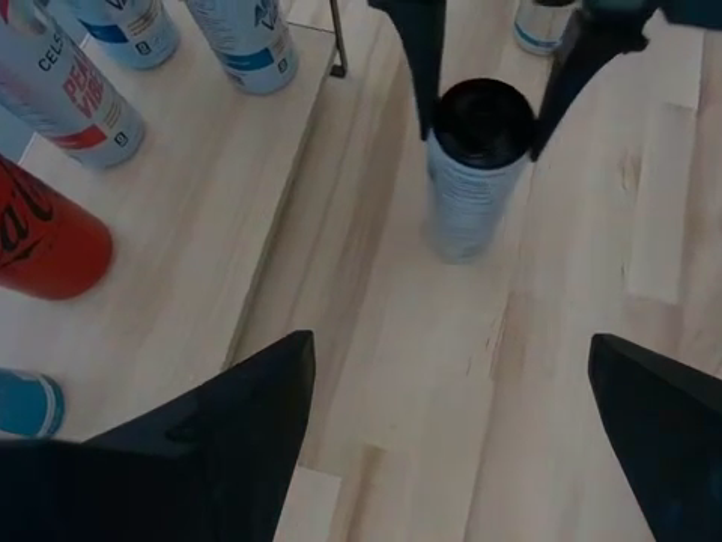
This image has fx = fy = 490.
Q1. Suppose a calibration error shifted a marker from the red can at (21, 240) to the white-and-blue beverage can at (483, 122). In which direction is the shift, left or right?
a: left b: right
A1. b: right

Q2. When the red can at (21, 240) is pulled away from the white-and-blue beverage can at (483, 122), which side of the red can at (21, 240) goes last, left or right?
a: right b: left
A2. a: right

